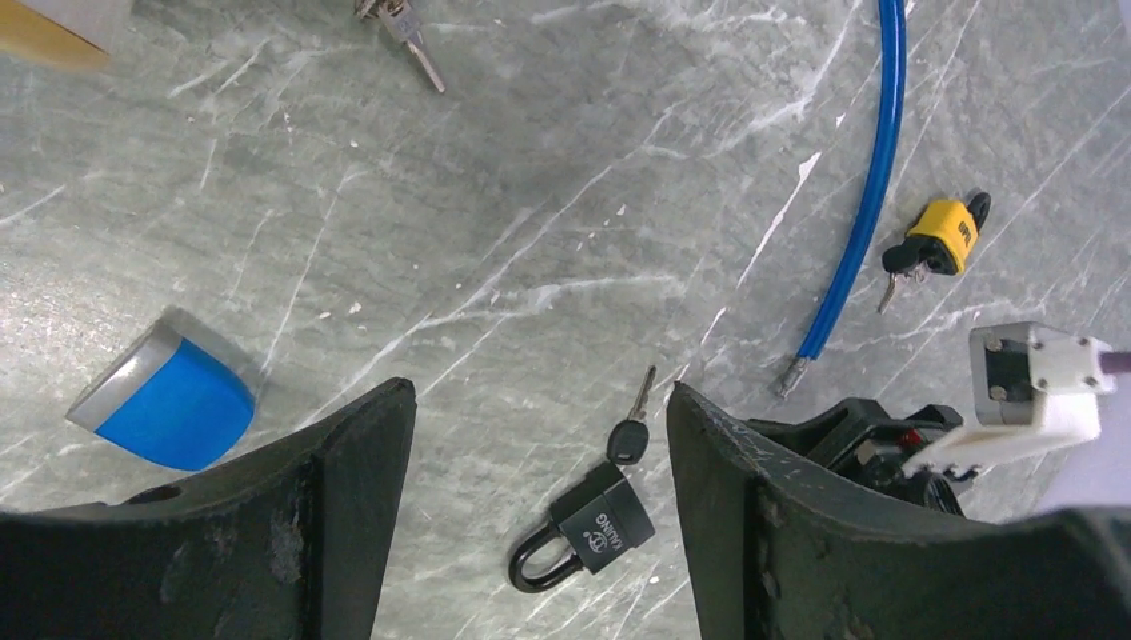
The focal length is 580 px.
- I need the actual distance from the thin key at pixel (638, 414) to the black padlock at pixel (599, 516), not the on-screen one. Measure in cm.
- 6.6 centimetres
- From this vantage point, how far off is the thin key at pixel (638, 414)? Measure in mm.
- 356 millimetres
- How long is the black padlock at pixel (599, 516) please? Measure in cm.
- 8.9 centimetres
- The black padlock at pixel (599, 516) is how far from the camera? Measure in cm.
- 33.1 centimetres
